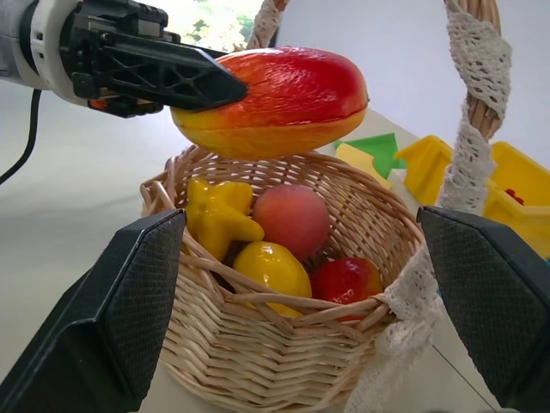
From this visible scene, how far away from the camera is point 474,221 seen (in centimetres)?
7.9

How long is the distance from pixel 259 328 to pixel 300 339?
0.020 meters

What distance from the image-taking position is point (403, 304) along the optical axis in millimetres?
154

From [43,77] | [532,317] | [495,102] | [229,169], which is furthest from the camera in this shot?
[229,169]

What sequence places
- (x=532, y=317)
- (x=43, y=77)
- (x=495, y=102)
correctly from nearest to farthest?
(x=532, y=317)
(x=495, y=102)
(x=43, y=77)

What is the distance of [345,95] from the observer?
152mm

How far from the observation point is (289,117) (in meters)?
0.148

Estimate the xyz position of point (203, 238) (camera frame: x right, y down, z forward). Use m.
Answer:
(-0.045, 0.022, 0.228)

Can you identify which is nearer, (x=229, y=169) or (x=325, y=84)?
(x=325, y=84)

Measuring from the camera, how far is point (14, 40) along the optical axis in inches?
6.97

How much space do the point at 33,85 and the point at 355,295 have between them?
0.248 metres

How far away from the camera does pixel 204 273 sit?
0.157m

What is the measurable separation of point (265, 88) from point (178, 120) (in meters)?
0.043

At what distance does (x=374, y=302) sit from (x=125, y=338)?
0.125 m

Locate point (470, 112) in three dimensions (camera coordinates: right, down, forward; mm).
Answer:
(77, -36, 129)

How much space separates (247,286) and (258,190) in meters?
0.174

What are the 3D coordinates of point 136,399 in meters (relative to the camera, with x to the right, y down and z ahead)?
(-0.027, 0.039, 0.068)

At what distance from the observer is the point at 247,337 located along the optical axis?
0.162 m

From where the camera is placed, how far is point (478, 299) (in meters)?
0.073

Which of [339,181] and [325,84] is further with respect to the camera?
[339,181]

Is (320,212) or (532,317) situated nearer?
(532,317)

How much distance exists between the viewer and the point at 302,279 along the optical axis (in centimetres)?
23.6

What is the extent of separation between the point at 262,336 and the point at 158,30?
0.176 m
